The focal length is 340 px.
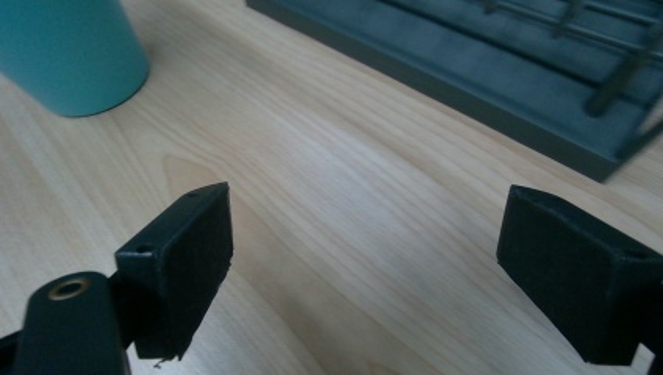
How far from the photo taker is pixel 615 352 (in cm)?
6.4

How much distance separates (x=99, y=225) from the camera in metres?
0.144

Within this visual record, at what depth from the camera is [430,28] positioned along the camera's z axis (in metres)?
0.176

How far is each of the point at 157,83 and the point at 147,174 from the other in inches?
2.52

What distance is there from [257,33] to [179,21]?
2.25 inches

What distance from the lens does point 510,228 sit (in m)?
0.087

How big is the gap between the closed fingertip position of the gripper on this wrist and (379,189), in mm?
38

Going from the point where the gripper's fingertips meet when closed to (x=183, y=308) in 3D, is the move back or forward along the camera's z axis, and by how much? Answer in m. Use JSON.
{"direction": "back", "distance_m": 0.044}

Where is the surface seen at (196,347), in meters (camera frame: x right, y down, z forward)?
(-0.047, 0.056, 0.117)

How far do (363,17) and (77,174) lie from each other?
16.6cm

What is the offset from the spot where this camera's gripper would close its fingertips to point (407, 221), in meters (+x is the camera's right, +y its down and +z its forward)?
(0.023, 0.007, 0.028)

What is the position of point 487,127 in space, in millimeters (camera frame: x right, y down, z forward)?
(76, -29, 165)

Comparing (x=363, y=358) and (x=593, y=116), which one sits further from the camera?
(x=593, y=116)

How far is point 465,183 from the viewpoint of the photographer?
5.84 inches

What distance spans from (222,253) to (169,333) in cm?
2.5

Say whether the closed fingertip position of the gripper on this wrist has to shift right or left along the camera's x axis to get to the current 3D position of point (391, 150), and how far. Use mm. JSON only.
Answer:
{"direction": "right", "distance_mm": 20}

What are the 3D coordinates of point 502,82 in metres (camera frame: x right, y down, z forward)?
(0.080, -0.049, 0.157)

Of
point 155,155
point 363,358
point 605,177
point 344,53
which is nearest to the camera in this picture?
point 363,358

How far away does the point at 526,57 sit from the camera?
0.521 feet

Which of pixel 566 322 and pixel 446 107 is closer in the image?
pixel 566 322

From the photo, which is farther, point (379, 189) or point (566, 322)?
point (379, 189)

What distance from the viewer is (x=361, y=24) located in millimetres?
188

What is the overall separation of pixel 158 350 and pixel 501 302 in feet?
0.362

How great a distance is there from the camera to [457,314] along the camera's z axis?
0.120 metres

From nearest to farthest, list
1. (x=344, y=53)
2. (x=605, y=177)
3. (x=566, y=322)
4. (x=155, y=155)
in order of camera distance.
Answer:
1. (x=566, y=322)
2. (x=605, y=177)
3. (x=155, y=155)
4. (x=344, y=53)

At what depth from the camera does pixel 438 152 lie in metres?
0.158

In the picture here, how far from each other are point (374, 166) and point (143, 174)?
10.7 centimetres
